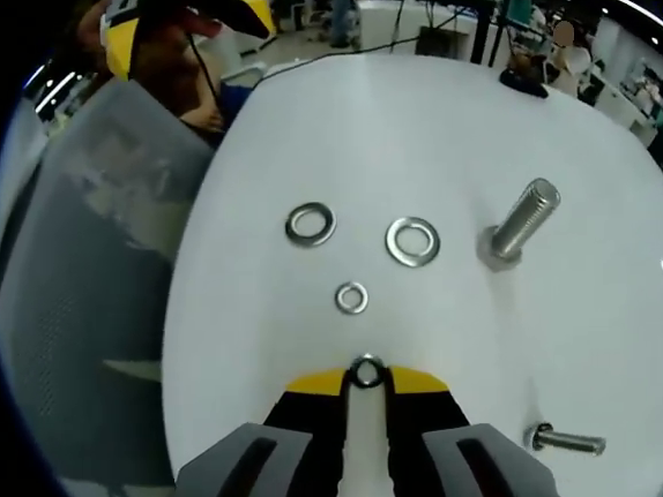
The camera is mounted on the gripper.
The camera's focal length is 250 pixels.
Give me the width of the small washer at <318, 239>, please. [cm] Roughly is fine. 4 cm.
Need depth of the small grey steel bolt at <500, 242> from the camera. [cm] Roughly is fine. 13 cm.
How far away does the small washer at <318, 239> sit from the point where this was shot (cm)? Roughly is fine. 16 cm.
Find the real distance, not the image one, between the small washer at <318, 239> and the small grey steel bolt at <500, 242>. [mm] 116 mm.
